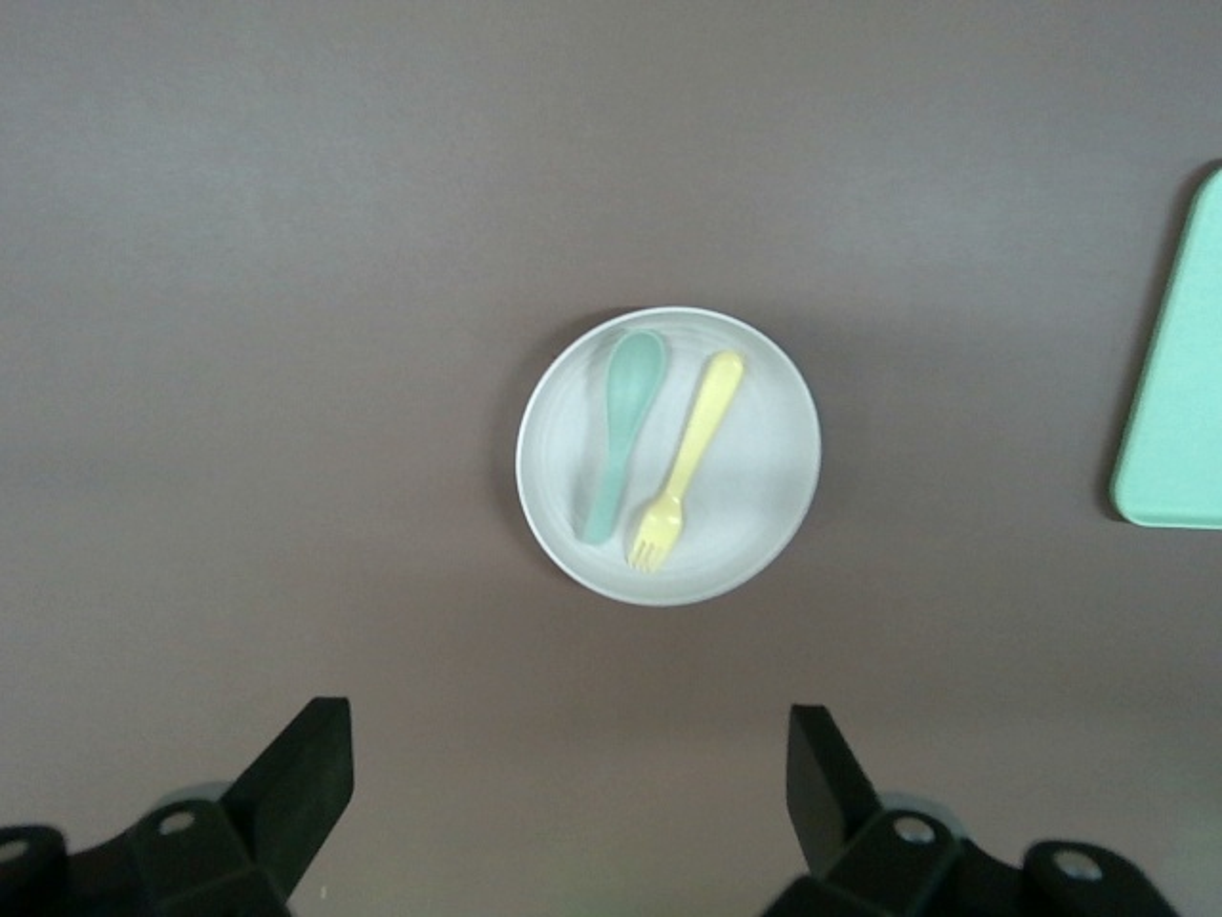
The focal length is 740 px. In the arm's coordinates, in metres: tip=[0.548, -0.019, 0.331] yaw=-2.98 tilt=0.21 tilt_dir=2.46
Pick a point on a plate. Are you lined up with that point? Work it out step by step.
Plate: pixel (749, 497)
Where the gripper would land: (528, 445)
Gap right in the picture ≈ 0.150 m
Gap up in the picture ≈ -0.049 m
Picture right, in the arm's axes = (cos(yaw), sin(yaw)) = (cos(-2.98), sin(-2.98)) = (-0.987, -0.161)
Picture up, in the arm's axes = (-sin(yaw), cos(yaw)) = (0.161, -0.987)
Move = gap right × picture right + gap up × picture up = 0.150 × (-0.987, -0.161) + (-0.049) × (0.161, -0.987) = (-0.156, 0.024) m
Goal = tip + move = (0.548, -0.019) + (-0.156, 0.024) = (0.392, 0.005) m
Length of the move = √((-0.156)² + 0.024²) = 0.158 m
Lined up (within 0.02 m)? 0.158 ≥ 0.02, so no
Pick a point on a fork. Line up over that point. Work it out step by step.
Fork: pixel (659, 530)
Where the gripper would land: (528, 445)
Gap right in the picture ≈ 0.085 m
Gap up in the picture ≈ -0.064 m
Picture right, in the arm's axes = (cos(yaw), sin(yaw)) = (cos(-2.98), sin(-2.98)) = (-0.987, -0.161)
Picture up, in the arm's axes = (-sin(yaw), cos(yaw)) = (0.161, -0.987)
Move = gap right × picture right + gap up × picture up = 0.085 × (-0.987, -0.161) + (-0.064) × (0.161, -0.987) = (-0.094, 0.049) m
Goal = tip + move = (0.548, -0.019) + (-0.094, 0.049) = (0.454, 0.030) m
Length of the move = √((-0.094)² + 0.049²) = 0.106 m
Lined up already (within 0.02 m)? 0.106 ≥ 0.02, so no
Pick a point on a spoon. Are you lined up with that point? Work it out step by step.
Spoon: pixel (638, 358)
Where the gripper would land: (528, 445)
Gap right in the picture ≈ 0.071 m
Gap up in the picture ≈ 0.052 m
Picture right, in the arm's axes = (cos(yaw), sin(yaw)) = (cos(-2.98), sin(-2.98)) = (-0.987, -0.161)
Picture up, in the arm's axes = (-sin(yaw), cos(yaw)) = (0.161, -0.987)
Move = gap right × picture right + gap up × picture up = 0.071 × (-0.987, -0.161) + 0.052 × (0.161, -0.987) = (-0.062, -0.063) m
Goal = tip + move = (0.548, -0.019) + (-0.062, -0.063) = (0.486, -0.082) m
Length of the move = √((-0.062)² + (-0.063)²) = 0.088 m
Lined up (within 0.02 m)? 0.088 ≥ 0.02, so no
